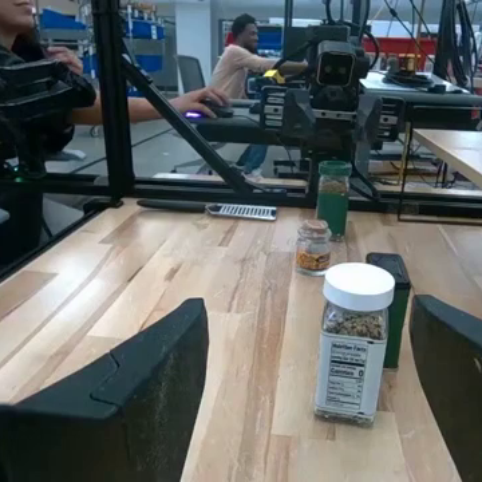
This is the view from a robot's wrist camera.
**Question:** With x increasing toward the image's left edge, which of the smooth white lid at (358, 283) or the metal grater at (247, 212) has the smaller x?
**Answer:** the smooth white lid

**Question:** If this photo were flipped upside down, would the green-lidded jar at (334, 186) appear above the smooth white lid at (358, 283)?
**Answer:** no

**Question:** Dragging a cursor across the photo from the left edge to the right edge, which would it pass first, the green-lidded jar at (334, 186) or the metal grater at (247, 212)?
**Answer:** the metal grater

**Question:** Should the photographer's focus distance for the smooth white lid at (358, 283) be set farther or nearer compared with that for the metal grater at (247, 212)?
**Answer:** nearer

**Question:** Would the smooth white lid at (358, 283) take up less of the picture if it were relocated to the metal grater at (247, 212)'s position?
**Answer:** yes

